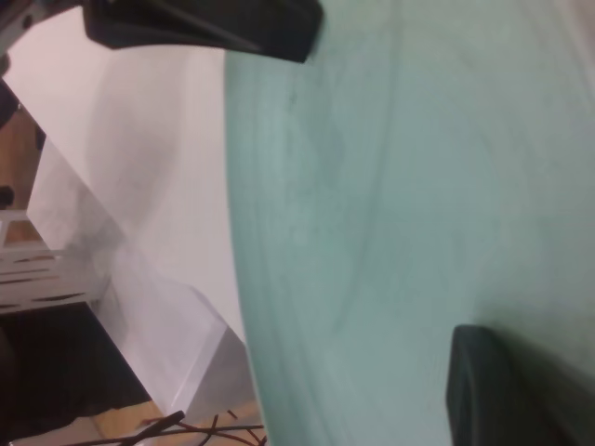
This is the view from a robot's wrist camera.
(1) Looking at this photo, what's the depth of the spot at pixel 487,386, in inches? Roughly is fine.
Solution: About 4 in.
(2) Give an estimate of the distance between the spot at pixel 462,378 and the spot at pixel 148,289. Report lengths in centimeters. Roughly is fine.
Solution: About 102 cm.
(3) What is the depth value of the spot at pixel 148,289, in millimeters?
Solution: About 1081 mm.
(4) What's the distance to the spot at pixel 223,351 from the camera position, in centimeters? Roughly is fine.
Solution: About 99 cm.
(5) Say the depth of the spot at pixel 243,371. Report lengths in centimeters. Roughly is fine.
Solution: About 109 cm.
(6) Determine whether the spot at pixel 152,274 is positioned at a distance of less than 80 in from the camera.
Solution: Yep.
